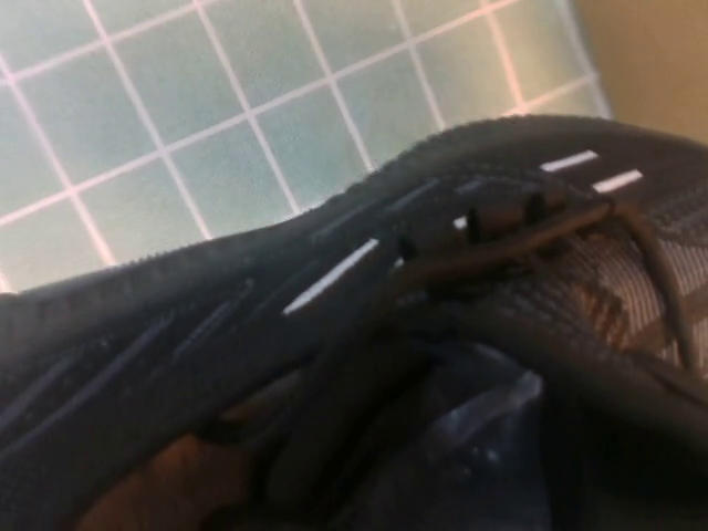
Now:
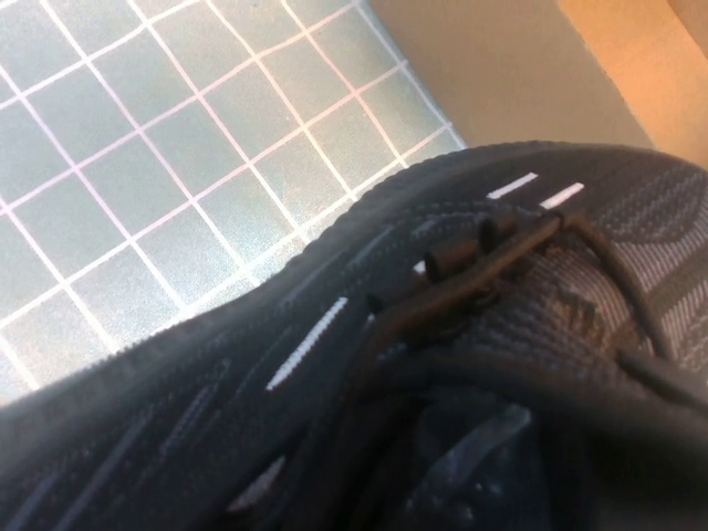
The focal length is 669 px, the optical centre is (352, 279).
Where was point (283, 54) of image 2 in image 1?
out of view
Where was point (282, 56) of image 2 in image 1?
out of view
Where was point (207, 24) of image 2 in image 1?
out of view
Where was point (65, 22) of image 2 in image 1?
out of view
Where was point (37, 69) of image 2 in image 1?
out of view
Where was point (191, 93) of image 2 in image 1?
out of view
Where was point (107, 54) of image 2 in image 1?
out of view
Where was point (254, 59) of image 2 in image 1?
out of view
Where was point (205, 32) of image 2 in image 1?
out of view
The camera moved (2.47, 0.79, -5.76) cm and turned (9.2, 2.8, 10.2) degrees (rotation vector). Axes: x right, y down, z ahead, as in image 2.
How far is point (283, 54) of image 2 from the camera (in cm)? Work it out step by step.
In image 1: out of view, so can't triangulate
Depth: about 45.8 cm
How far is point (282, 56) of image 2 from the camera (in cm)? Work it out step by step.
In image 1: out of view, so can't triangulate
Depth: about 45.8 cm
